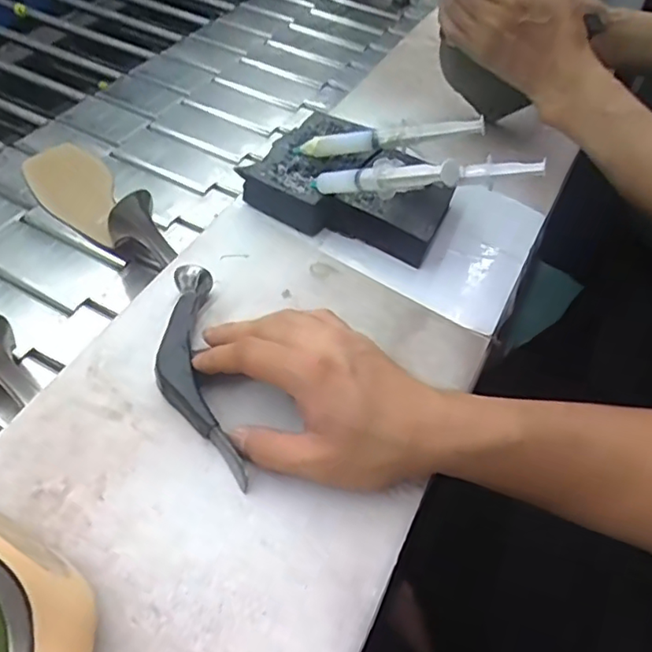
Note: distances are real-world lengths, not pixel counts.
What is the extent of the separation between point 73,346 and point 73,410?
11.7 centimetres

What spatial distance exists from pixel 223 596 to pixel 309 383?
0.125 metres

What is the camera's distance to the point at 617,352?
2.059 ft

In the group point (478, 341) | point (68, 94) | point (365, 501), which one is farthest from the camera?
point (68, 94)

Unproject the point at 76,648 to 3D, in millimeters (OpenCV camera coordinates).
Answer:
(-112, 145, 268)

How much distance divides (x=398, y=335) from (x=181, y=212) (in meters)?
0.276

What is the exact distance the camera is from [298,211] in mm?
496

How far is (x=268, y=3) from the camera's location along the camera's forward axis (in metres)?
0.942

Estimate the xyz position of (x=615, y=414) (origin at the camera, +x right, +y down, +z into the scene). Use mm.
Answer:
(184, 56, 379)

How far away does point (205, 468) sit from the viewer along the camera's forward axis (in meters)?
0.372

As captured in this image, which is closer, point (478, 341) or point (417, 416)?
point (417, 416)

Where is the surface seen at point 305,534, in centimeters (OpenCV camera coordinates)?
(-1.2, 12.2, 34.8)

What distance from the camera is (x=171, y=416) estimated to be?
38.7 centimetres

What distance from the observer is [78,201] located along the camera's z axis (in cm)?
59.4

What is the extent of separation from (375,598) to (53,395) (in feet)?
0.794

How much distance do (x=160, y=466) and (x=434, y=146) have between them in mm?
355

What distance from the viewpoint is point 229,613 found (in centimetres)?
32.1

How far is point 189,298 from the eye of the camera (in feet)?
1.400

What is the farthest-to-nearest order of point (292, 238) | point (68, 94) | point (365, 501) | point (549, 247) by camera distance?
point (549, 247) → point (68, 94) → point (292, 238) → point (365, 501)

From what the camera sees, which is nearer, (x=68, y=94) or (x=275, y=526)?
(x=275, y=526)

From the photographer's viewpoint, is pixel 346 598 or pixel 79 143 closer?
pixel 346 598

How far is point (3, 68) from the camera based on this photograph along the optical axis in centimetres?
76.6

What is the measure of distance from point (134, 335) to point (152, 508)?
5.35 inches
